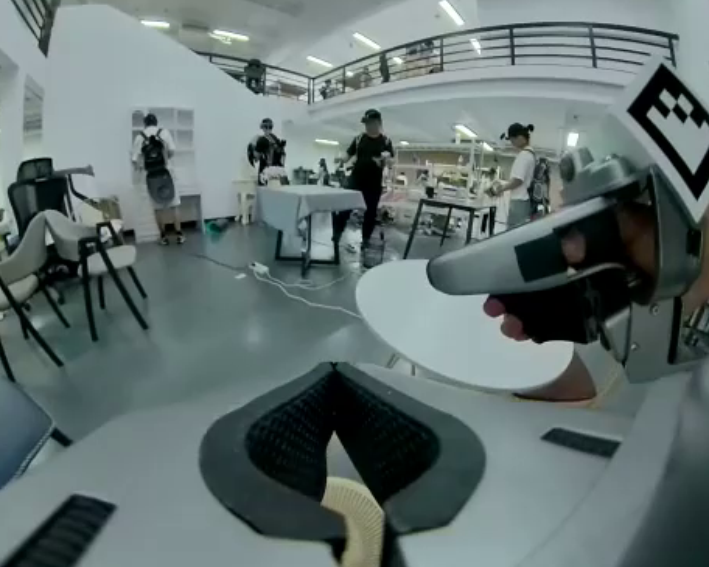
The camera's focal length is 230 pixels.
The surface at (380,226) sits 470 centimeters from the camera.
Comparing the surface at (417,95) and the surface at (136,395), the more distant object is the surface at (417,95).
The distance between the camera and the surface at (187,76) comes out to 239 centimeters.
Checking the surface at (145,232) against the surface at (378,109), the one with less depth is the surface at (145,232).
The depth of the surface at (128,347) is 111 centimeters.
